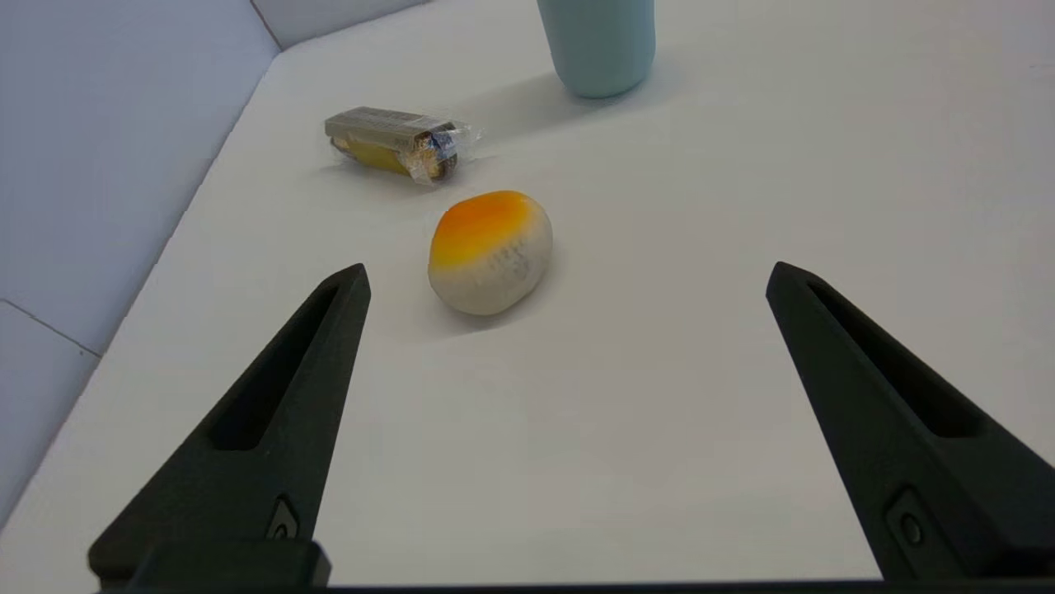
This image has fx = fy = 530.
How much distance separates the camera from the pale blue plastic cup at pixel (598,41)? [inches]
12.6 in

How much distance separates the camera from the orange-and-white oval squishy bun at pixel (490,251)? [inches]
9.4 in

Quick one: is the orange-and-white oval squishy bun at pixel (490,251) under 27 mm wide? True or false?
false

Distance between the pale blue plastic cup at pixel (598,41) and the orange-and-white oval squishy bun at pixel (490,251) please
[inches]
6.7 in

